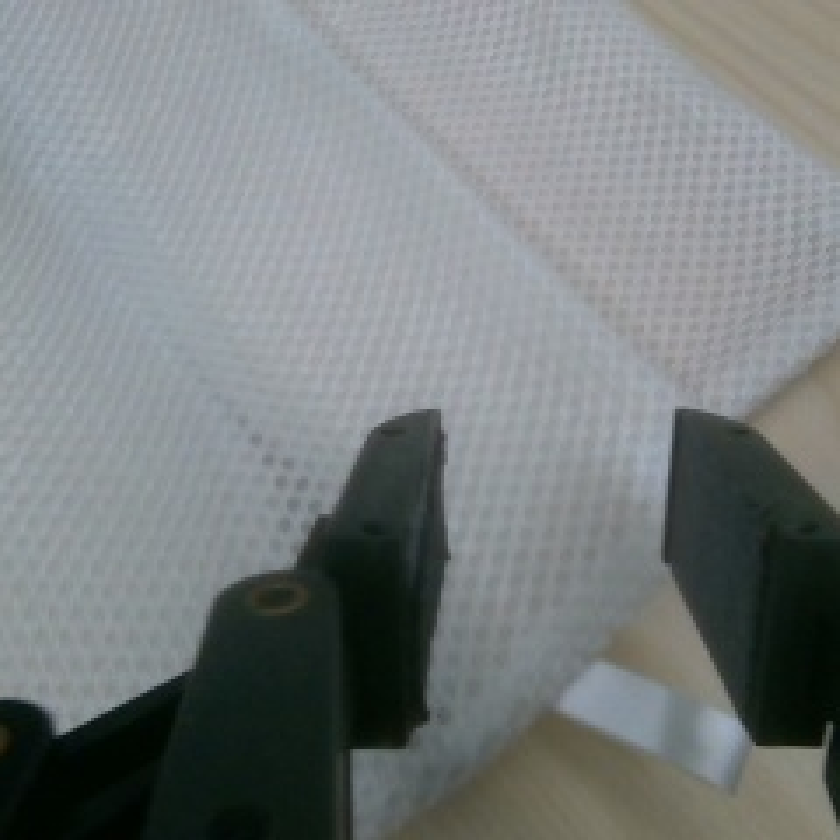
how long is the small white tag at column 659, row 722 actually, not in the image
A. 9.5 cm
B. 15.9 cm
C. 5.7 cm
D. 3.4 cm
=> D
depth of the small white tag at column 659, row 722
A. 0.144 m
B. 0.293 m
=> A
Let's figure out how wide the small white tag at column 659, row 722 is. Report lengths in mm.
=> 12 mm.
